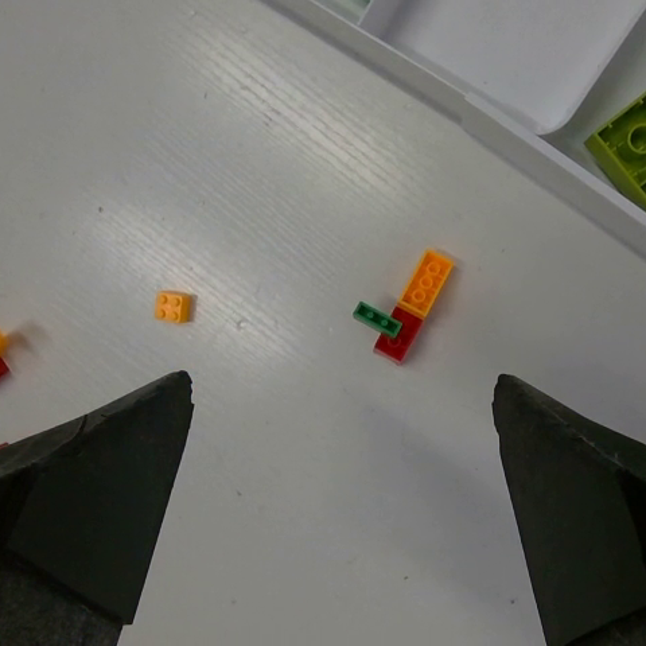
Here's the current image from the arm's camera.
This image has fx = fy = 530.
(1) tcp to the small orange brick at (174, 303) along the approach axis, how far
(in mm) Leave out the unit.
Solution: 114
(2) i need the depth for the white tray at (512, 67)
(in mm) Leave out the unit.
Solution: 259
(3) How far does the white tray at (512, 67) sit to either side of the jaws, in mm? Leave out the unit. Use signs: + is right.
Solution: 79
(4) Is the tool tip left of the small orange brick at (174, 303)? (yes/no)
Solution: No
